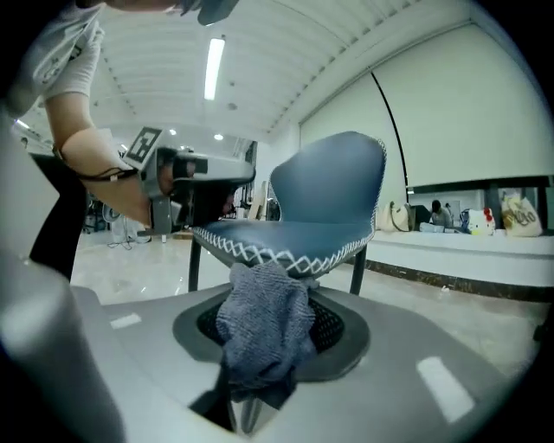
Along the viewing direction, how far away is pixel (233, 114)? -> It's about 261.4 centimetres away.
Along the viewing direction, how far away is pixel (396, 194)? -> It's about 105.1 centimetres away.
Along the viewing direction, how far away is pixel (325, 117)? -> It's about 188.5 centimetres away.
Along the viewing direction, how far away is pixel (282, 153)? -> It's about 277.9 centimetres away.
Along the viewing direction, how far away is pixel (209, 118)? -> It's about 264.6 centimetres away.
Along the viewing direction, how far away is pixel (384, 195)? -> It's about 116.1 centimetres away.
